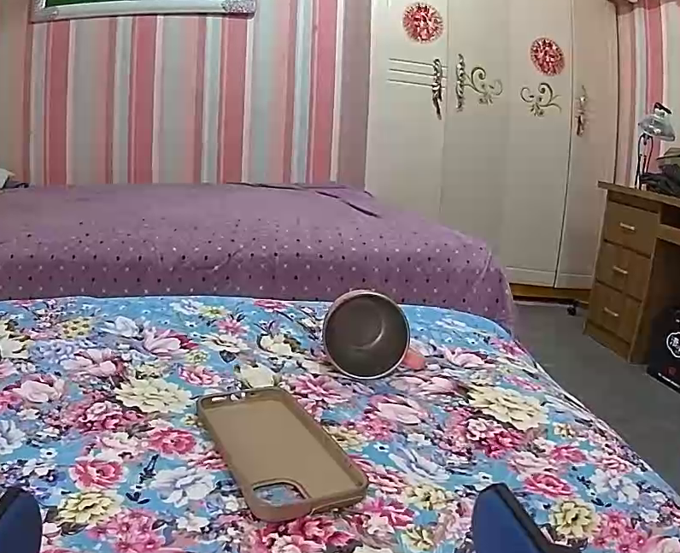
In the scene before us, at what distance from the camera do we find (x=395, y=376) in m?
0.479

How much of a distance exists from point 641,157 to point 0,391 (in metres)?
2.935

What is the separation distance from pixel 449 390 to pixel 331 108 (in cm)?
284.9

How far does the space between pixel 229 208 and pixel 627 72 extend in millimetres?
2617

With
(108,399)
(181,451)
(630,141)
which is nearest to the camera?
(181,451)

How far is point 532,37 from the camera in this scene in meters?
2.607

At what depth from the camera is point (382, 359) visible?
0.488 metres

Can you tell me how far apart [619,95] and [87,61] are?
3169 mm

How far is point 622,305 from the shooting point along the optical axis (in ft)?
7.135

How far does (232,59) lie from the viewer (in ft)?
9.440

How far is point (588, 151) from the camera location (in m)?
2.807

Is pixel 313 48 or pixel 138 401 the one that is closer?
pixel 138 401

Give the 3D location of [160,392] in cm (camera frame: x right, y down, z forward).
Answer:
(-14.7, 9.5, 41.1)

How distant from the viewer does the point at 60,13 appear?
255.0cm

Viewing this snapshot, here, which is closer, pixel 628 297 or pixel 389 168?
pixel 628 297

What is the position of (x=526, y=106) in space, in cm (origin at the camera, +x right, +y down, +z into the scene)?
(103.9, -94.1, 267.6)

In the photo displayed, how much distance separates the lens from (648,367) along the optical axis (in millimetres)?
1987

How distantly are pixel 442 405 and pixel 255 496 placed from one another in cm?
19.3

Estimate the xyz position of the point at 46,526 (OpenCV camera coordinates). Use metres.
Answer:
(-0.158, 0.135, 0.233)

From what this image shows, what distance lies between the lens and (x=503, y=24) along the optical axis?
2559 millimetres

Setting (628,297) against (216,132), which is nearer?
(628,297)

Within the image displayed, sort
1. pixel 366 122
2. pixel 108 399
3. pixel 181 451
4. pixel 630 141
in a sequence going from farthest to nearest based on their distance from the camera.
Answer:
pixel 630 141 → pixel 366 122 → pixel 108 399 → pixel 181 451

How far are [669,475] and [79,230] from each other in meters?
1.717
